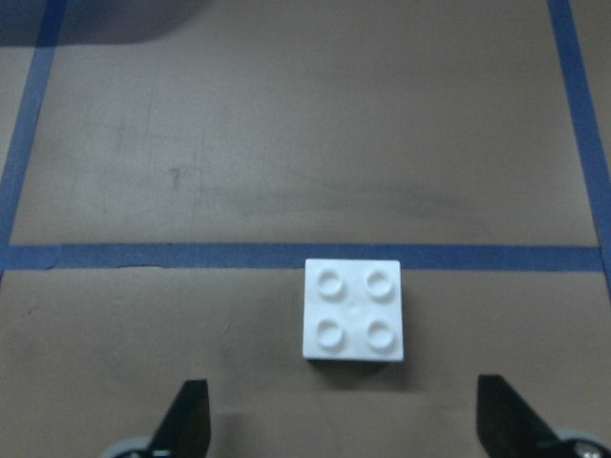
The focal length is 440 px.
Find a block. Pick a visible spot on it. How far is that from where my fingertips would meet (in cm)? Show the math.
Where the fingertips would meet: pixel (340, 388), depth ≈ 16.0 cm
Block: pixel (353, 322), depth ≈ 14.4 cm
Ahead = object depth - fingertip depth = 14.4 - 16.0 = -1.6 cm
Right of the fingertips ≈ 0.3 cm
Down from the fingertips ≈ -2.8 cm
Straight-line distance = √(ahead² + right² + down²) = √((-1.6)² + 0.3² + (-2.8)²) = 3.2 cm
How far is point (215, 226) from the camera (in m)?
0.176
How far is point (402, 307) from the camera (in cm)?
16.4
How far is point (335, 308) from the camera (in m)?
0.145
